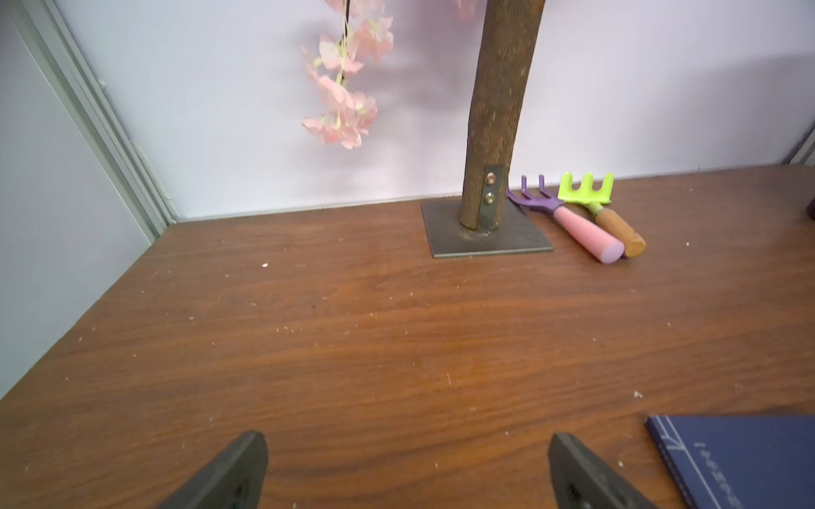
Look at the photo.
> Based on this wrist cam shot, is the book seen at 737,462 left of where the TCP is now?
No
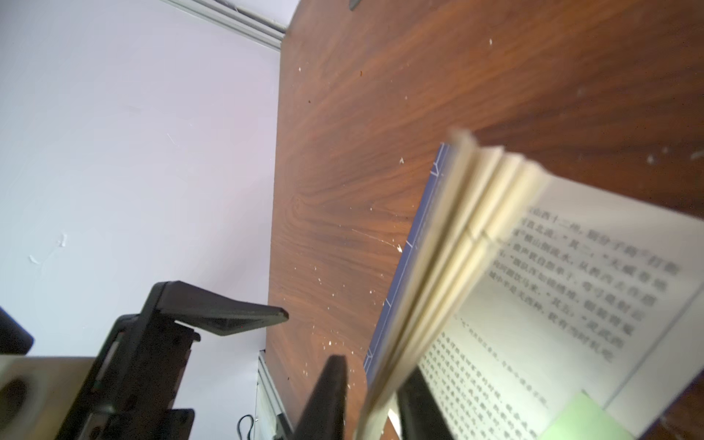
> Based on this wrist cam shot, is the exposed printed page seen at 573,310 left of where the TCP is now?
No
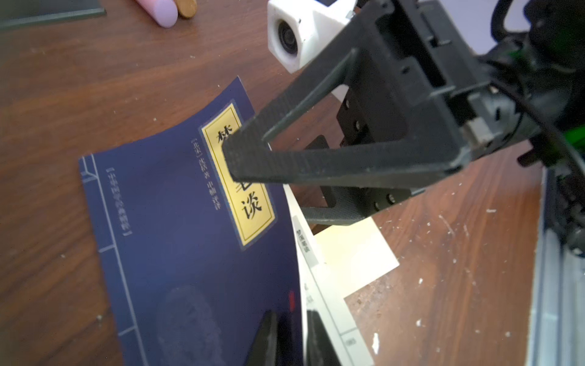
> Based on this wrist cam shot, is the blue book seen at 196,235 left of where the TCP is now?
Yes
